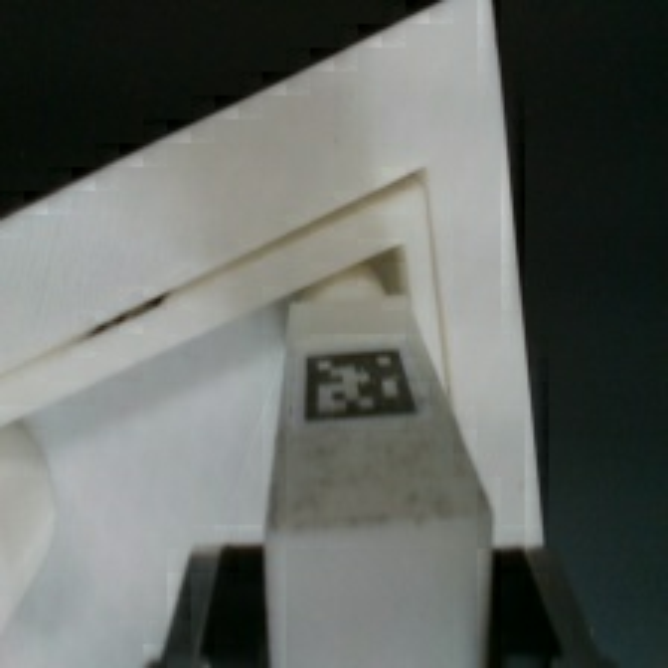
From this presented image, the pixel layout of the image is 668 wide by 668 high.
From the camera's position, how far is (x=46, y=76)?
135mm

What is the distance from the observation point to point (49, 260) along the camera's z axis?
0.379 feet

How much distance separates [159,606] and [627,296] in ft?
0.548

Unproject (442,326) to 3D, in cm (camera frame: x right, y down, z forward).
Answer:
(2.7, 0.0, 12.4)

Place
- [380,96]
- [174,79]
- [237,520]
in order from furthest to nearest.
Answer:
[237,520], [174,79], [380,96]

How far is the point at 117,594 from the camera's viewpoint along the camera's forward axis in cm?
16.1

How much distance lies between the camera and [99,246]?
116 mm

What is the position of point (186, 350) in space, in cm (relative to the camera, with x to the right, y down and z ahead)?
(-4.8, 0.4, 14.8)

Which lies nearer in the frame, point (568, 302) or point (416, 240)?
point (416, 240)

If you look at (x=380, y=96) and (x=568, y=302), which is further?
(x=568, y=302)

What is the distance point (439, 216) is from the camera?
0.119 meters

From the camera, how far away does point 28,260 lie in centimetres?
11.5

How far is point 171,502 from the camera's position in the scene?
0.513ft

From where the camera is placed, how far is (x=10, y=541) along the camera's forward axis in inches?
5.63

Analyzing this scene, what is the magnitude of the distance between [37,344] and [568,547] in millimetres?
170

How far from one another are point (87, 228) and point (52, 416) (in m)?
0.055

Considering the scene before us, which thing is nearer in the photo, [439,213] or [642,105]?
[439,213]

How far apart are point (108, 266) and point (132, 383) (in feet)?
0.125

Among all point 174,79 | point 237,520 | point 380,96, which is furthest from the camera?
point 237,520

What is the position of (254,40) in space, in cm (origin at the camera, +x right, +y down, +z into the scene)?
(-2.4, -4.7, 13.6)

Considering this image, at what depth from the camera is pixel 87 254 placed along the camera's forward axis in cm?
11.6

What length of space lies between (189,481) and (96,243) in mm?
57

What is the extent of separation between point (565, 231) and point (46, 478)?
6.75 inches
